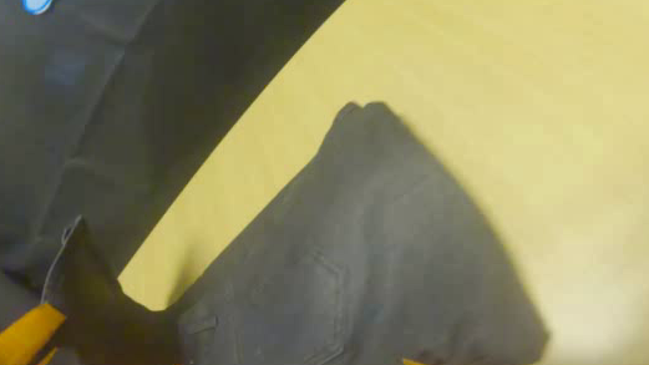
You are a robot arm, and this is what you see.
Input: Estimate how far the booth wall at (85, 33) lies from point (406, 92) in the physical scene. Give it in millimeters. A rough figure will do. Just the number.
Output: 592
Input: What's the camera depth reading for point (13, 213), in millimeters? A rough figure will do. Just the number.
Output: 767
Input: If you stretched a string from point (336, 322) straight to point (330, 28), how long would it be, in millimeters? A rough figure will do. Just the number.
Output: 459
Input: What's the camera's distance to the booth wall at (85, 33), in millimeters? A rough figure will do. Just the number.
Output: 581
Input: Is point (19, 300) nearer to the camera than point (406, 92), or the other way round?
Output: point (406, 92)
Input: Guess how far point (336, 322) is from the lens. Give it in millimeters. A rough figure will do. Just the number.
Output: 250
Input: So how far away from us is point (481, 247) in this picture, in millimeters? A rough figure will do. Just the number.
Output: 205
